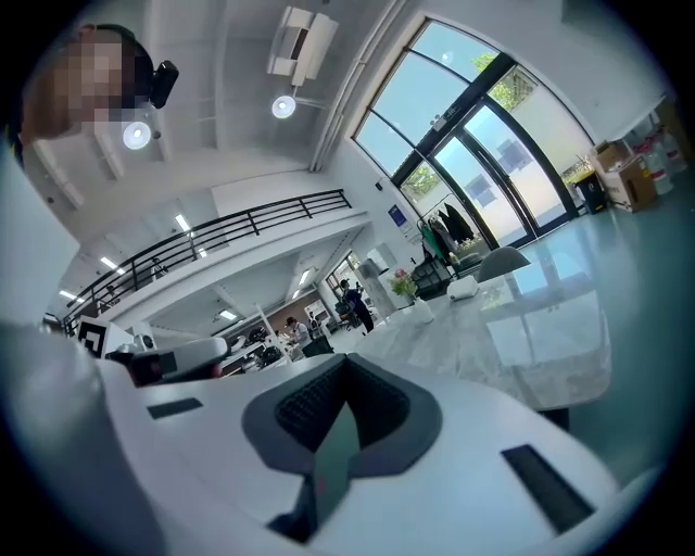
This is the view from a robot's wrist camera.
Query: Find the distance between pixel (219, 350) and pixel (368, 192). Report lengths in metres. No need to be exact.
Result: 4.42 metres
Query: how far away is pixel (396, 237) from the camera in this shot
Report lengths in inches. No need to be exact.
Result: 153 inches
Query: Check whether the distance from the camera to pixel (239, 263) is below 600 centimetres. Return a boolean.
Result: True
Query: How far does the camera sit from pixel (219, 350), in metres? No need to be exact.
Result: 0.15 metres
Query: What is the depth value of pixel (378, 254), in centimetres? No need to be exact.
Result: 422 centimetres
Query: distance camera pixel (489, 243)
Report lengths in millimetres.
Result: 2511 millimetres
